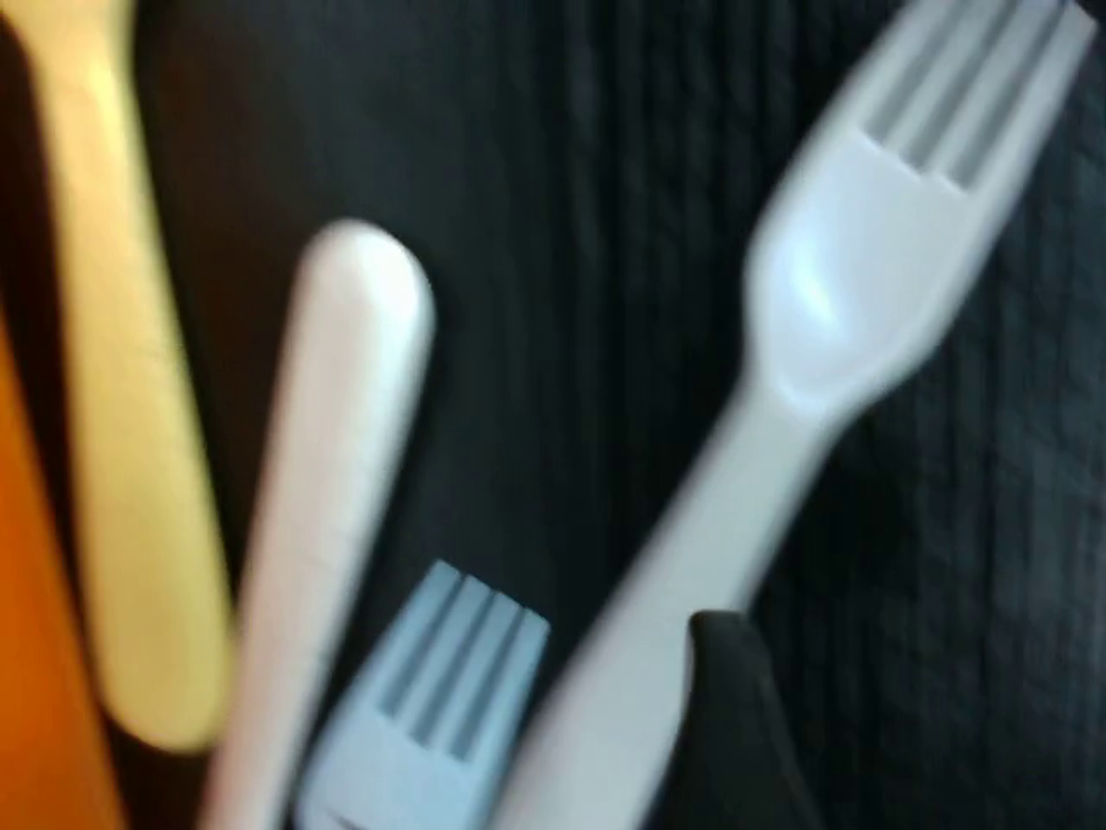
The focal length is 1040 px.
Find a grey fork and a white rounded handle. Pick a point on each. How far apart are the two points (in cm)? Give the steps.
Grey fork: pixel (830, 293), depth ≈ 16.1 cm
White rounded handle: pixel (339, 450), depth ≈ 17.8 cm
Gap in the image plane ≈ 8.3 cm
Depth gap = 17.8 - 16.1 = 1.7 cm
Straight-line distance = √(gap in the image plane² + depth gap²) = √(8.3² + 1.7²) = 8.5 cm
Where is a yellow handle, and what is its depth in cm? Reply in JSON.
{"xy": [121, 396], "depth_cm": 18.4}
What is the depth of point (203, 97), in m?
0.17
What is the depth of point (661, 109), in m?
0.16
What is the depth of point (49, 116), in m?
0.18
